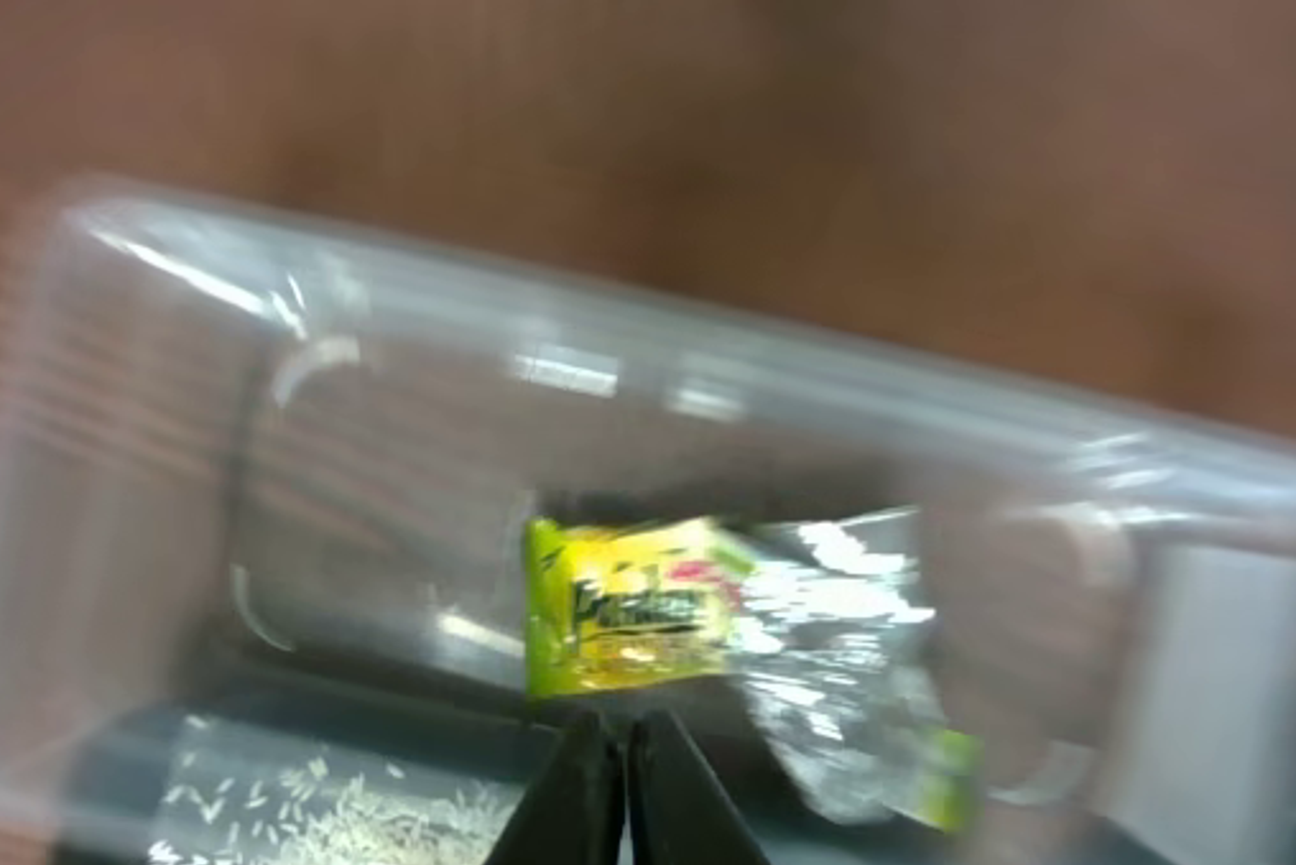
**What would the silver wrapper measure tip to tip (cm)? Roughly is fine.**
9

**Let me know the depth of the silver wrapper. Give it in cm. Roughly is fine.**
25

